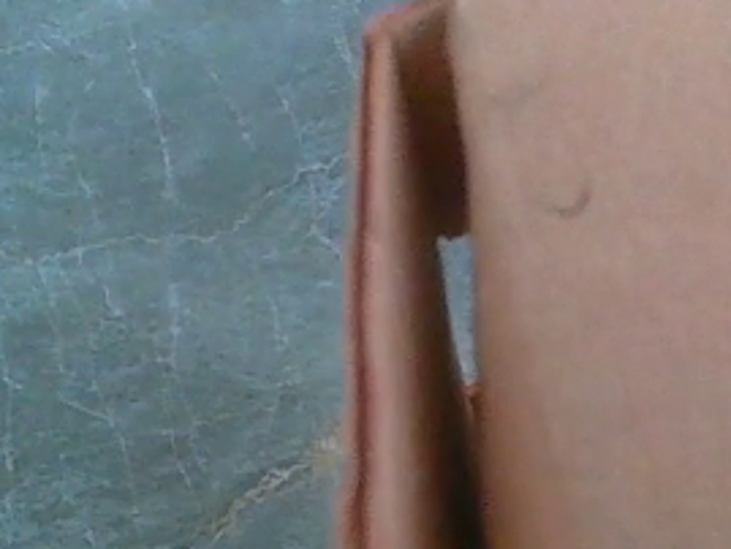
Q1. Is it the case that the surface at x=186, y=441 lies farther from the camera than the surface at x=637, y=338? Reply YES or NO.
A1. YES

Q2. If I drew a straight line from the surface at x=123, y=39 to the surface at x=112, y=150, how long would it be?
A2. 2.2 cm

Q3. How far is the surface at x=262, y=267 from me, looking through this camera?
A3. 22.1 cm

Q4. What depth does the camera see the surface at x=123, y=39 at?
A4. 21.3 cm

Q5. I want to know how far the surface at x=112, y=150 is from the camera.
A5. 21.0 cm

